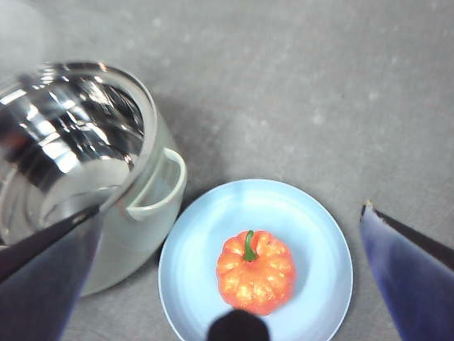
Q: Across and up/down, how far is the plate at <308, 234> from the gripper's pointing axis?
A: 8.5 centimeters right and 17.3 centimeters down
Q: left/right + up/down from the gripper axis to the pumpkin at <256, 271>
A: 2.2 centimeters right and 16.4 centimeters down
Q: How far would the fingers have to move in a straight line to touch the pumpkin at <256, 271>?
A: Approximately 23.2 centimeters
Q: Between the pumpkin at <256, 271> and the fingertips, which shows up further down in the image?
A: The pumpkin at <256, 271>
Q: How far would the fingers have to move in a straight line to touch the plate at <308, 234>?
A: Approximately 30.3 centimeters
